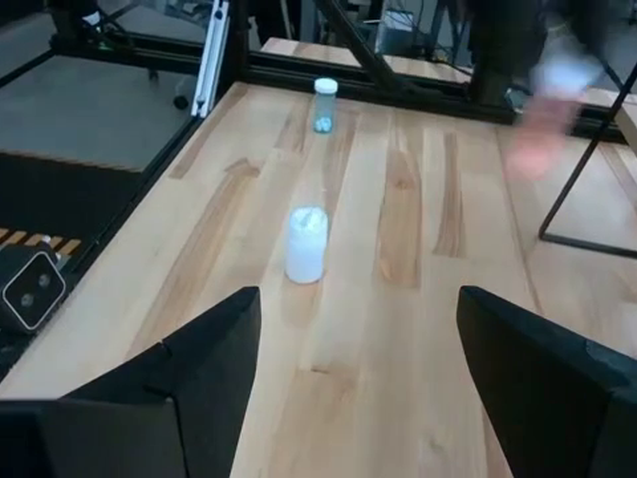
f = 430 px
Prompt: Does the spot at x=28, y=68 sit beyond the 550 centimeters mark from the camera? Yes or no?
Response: no

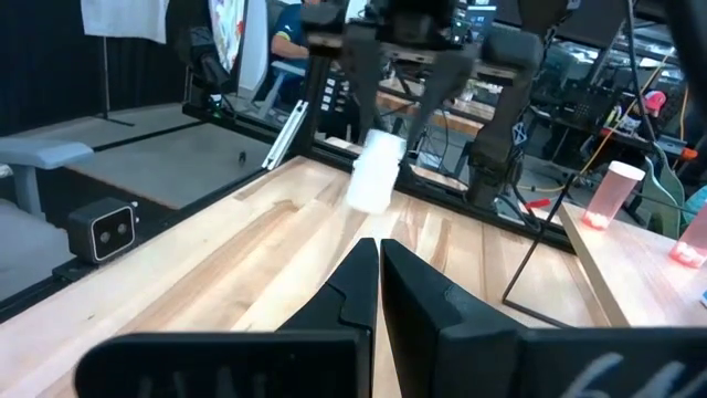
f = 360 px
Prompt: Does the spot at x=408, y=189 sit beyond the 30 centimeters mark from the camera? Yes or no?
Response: yes

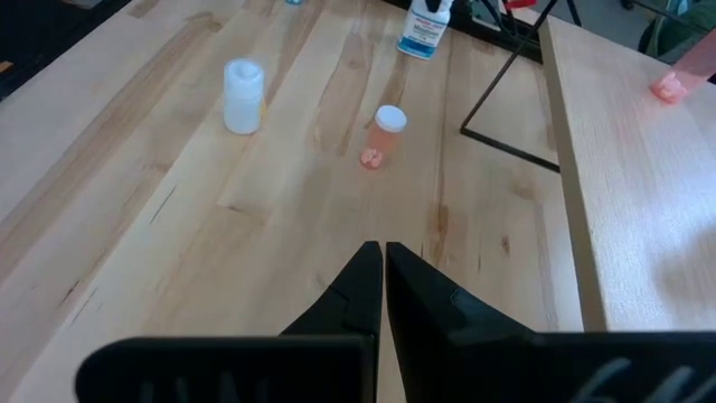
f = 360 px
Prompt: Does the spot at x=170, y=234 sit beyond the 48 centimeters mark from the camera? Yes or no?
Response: no

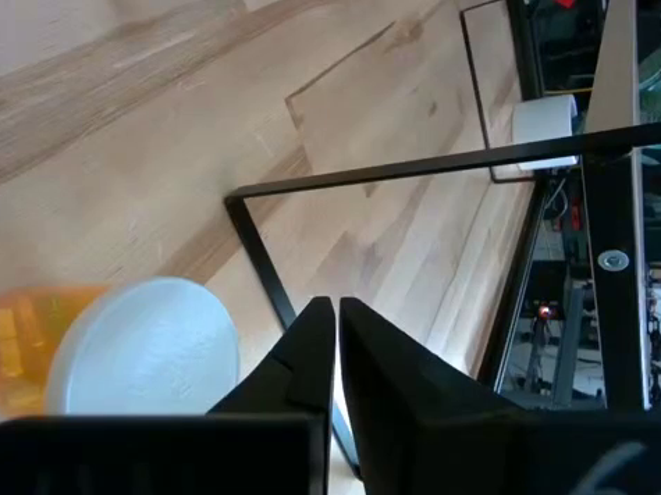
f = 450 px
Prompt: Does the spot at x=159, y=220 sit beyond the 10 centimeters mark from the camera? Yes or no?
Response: yes

